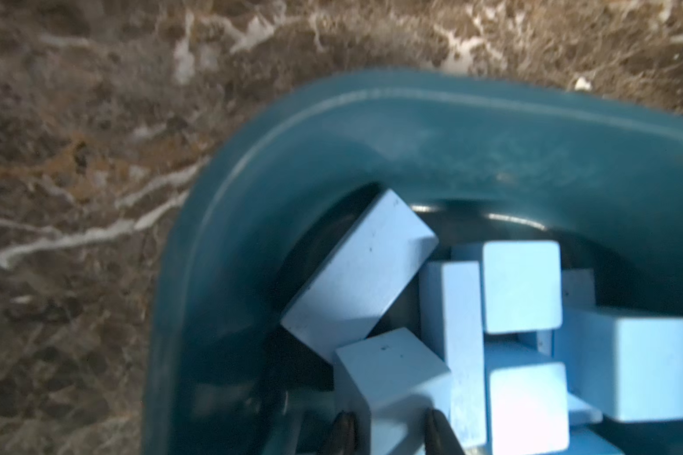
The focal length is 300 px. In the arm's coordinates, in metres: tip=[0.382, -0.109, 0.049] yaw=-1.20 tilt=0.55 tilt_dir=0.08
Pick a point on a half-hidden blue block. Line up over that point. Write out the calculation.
Half-hidden blue block: at (390, 365)
Spot straight below the gripper: (385, 423)
Offset right in the image ≈ 0.002 m
Offset up in the image ≈ 0.016 m
Image right, in the arm's axes = (cos(yaw), sin(yaw)) = (cos(-1.20), sin(-1.20)) = (0.362, -0.932)
Image up, in the arm's axes = (-sin(yaw), cos(yaw)) = (0.932, 0.362)
Move = offset right * image right + offset up * image up = 0.002 * (0.362, -0.932) + 0.016 * (0.932, 0.362) = (0.016, 0.004) m
Target = tip + move = (0.382, -0.109) + (0.016, 0.004) = (0.398, -0.105) m
Distance to move = sqrt(0.016^2 + 0.004^2) = 0.016 m
Lined up before moving (within 0.02 m)? 0.016 < 0.02, so yes
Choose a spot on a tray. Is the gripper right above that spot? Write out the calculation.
Tray: at (427, 137)
Spot straight below the gripper: (385, 423)
Offset right in the image ≈ 0.009 m
Offset up in the image ≈ 0.080 m
Image right, in the arm's axes = (cos(yaw), sin(yaw)) = (cos(-1.20), sin(-1.20)) = (0.362, -0.932)
Image up, in the arm's axes = (-sin(yaw), cos(yaw)) = (0.932, 0.362)
Move = offset right * image right + offset up * image up = 0.009 * (0.362, -0.932) + 0.080 * (0.932, 0.362) = (0.078, 0.021) m
Target = tip + move = (0.382, -0.109) + (0.078, 0.021) = (0.460, -0.088) m
Distance to move = sqrt(0.078^2 + 0.021^2) = 0.081 m
Lined up (within 0.02 m)? 0.081 >= 0.02, so no
